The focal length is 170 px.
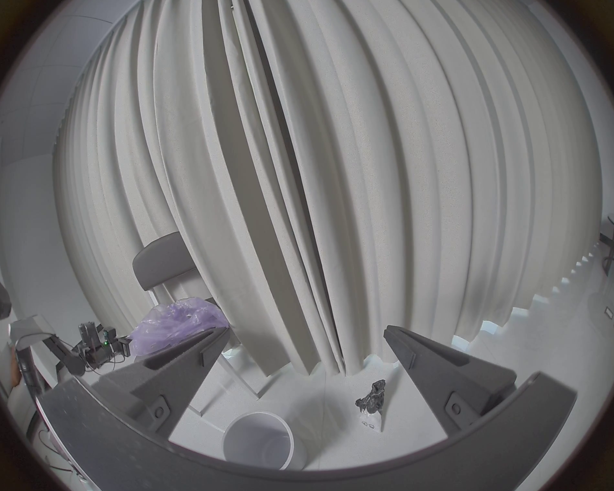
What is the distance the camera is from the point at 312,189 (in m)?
0.381

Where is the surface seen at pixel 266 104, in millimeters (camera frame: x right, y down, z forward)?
(-101, -350, 333)

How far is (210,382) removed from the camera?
706 millimetres

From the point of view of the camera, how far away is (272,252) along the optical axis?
20.15 inches

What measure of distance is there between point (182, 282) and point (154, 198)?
0.461m

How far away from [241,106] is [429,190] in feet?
1.802

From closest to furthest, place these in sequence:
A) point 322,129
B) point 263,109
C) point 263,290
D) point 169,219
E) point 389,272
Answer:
point 263,109 < point 322,129 < point 389,272 < point 263,290 < point 169,219

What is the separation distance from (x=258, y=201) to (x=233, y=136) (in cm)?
19.7

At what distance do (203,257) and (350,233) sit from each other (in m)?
0.492

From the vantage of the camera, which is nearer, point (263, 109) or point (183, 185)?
point (263, 109)

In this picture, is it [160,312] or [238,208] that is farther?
[160,312]

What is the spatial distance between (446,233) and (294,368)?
85.3cm

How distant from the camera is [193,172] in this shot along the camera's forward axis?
455 mm

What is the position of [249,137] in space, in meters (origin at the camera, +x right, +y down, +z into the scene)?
(-0.142, -0.267, 0.357)

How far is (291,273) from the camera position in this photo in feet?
1.593

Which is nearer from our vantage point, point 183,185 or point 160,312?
point 183,185

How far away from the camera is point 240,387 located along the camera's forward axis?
0.671 meters

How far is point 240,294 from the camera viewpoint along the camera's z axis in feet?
1.973

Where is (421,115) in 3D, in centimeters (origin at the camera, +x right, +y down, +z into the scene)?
(30.3, -34.4, 32.0)

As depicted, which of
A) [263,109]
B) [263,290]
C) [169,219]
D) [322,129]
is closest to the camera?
[263,109]

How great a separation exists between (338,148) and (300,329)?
0.651 meters

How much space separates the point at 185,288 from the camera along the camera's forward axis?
775 millimetres

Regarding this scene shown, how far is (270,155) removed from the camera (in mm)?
382
